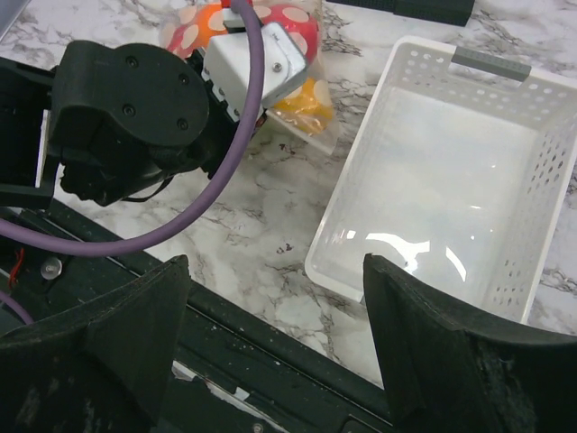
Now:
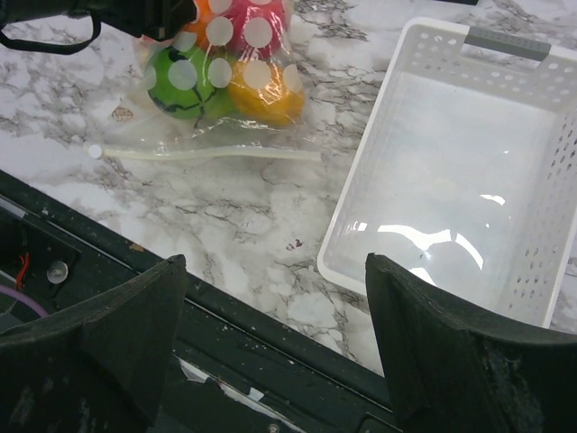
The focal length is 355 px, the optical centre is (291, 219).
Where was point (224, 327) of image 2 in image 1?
[213, 327]
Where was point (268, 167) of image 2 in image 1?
[261, 173]
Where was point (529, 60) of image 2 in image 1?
[512, 80]
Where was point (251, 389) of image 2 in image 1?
[238, 388]
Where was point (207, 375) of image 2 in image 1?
[195, 374]
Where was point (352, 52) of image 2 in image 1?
[346, 66]
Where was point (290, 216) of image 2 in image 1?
[281, 220]
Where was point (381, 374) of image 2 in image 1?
[364, 377]
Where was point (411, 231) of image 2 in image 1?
[398, 240]
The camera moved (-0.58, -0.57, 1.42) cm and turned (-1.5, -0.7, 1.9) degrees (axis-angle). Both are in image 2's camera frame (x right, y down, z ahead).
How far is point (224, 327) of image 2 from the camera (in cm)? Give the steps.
Same point in image 1: (213, 327)
Lens distortion: small
Without the rotation = (213, 327) rotated by (1.5, 0.7, -1.9) degrees = (222, 319)
Shift in y = 319 - 327 = -8 px, too small to triangulate
Depth ≈ 42.6 cm
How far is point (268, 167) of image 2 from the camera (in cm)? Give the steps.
Same point in image 1: (261, 173)
Lens distortion: small
Without the rotation = (261, 173) rotated by (1.5, 0.7, -1.9) degrees = (264, 165)
Shift in x = 264 - 268 = -4 px, too small to triangulate
Depth ≈ 45.5 cm
